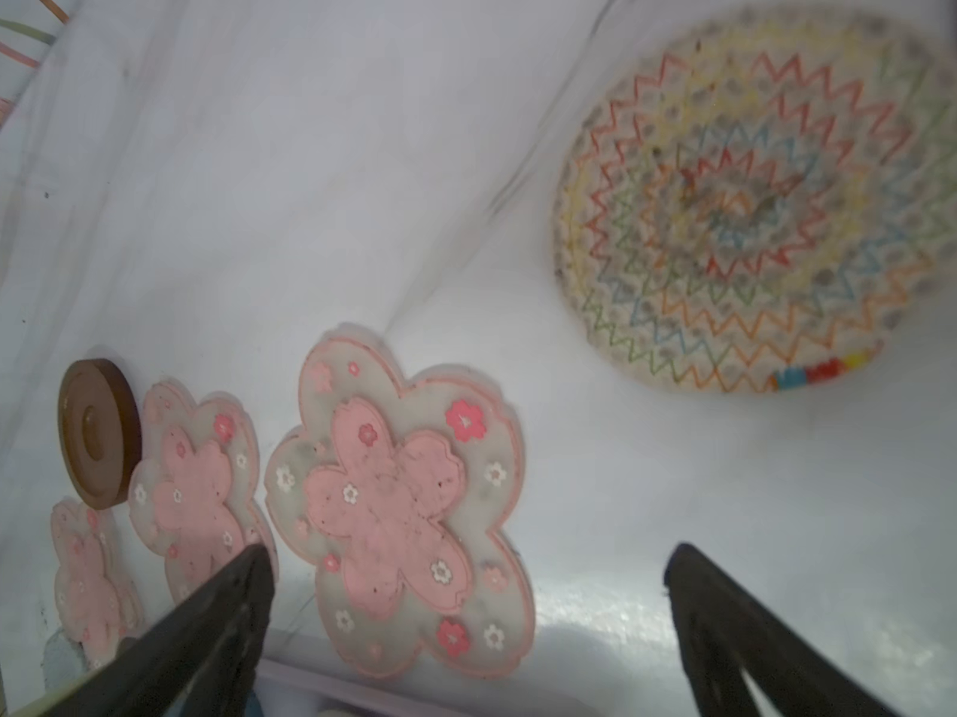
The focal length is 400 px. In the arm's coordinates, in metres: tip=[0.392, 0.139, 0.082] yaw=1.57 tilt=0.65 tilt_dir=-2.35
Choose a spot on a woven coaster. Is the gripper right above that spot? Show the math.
Woven coaster: pixel (777, 165)
Where the gripper would land: (544, 475)
Error right in the image ≈ 0.068 m
Error up in the image ≈ 0.095 m
Image right, in the arm's axes = (cos(yaw), sin(yaw)) = (cos(1.57), sin(1.57)) = (0.001, 1.000)
Image up, in the arm's axes = (-sin(yaw), cos(yaw)) = (-1.000, 0.001)
Move = error right × image right + error up × image up = 0.068 × (0.001, 1.000) + 0.095 × (-1.000, 0.001) = (-0.095, 0.068) m
Goal = tip + move = (0.392, 0.139) + (-0.095, 0.068) = (0.297, 0.207) m
Distance to move = √((-0.095)² + 0.068²) = 0.117 m
Lined up (within 0.02 m)? 0.117 ≥ 0.02, so no
